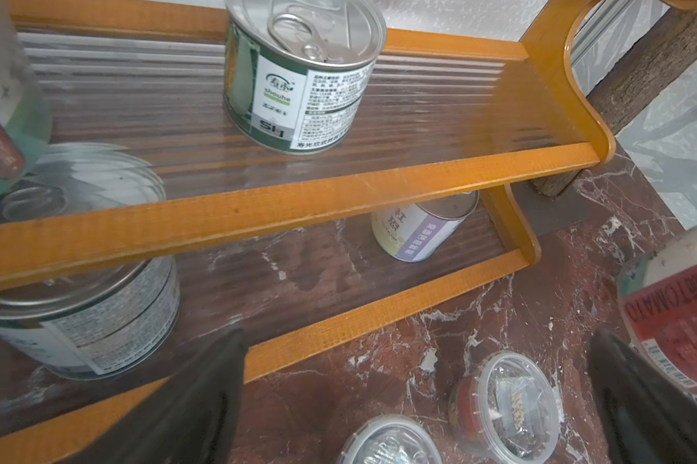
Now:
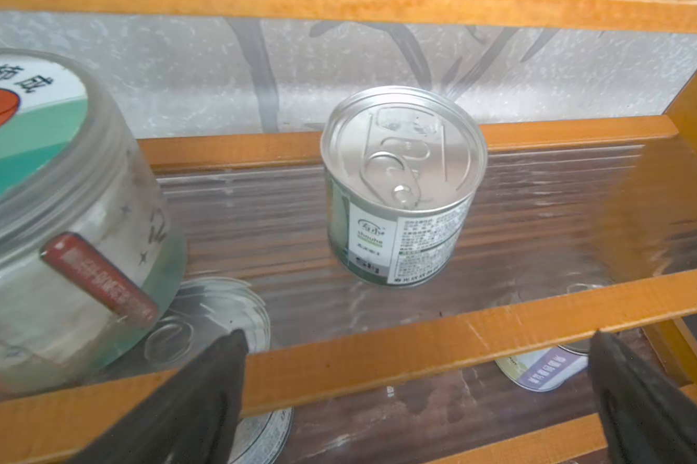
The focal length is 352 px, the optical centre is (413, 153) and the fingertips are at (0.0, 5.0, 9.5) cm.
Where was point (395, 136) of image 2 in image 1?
[300, 3]
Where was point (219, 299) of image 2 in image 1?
[95, 163]
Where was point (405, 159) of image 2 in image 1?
[311, 24]
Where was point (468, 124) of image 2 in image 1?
[367, 6]
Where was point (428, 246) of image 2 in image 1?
[332, 108]
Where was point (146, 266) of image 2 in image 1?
[10, 104]
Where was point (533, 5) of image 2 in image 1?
out of view
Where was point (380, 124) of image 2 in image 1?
out of view
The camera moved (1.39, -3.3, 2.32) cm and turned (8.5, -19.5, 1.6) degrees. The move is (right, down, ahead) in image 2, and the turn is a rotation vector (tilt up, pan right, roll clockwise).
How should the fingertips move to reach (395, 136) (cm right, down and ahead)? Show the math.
In image 1: (300, 3)
Lens distortion: small, but non-square pixels can throw off triangulation
Depth by eye ≈ 16.3 cm
Right of the camera = (x − centre x) × depth / focal length = (395 − 413) × 16.3 / 352 = -0.8 cm
Down from the camera = (y − centre y) × depth / focal length = (136 − 153) × 16.3 / 352 = -0.8 cm
Offset = (right, down, depth) − fingertips = (-0.8, -0.8, 16.3) − (0.0, 5.0, 9.5) = (-0.8, -5.8, 6.8) cm
Between the fingers? no
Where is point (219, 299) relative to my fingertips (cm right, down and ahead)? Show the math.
In image 1: (95, 163)
Lens distortion: small, but non-square pixels can throw off triangulation
Depth by eye ≈ 16.7 cm
Right of the camera ≈ -9.3 cm
Down from the camera ≈ 6.5 cm
Offset = (right, down, depth) − fingertips = (-9.3, 6.5, 16.7) − (0.0, 5.0, 9.5) = (-9.3, 1.5, 7.2) cm
Between the fingers? no
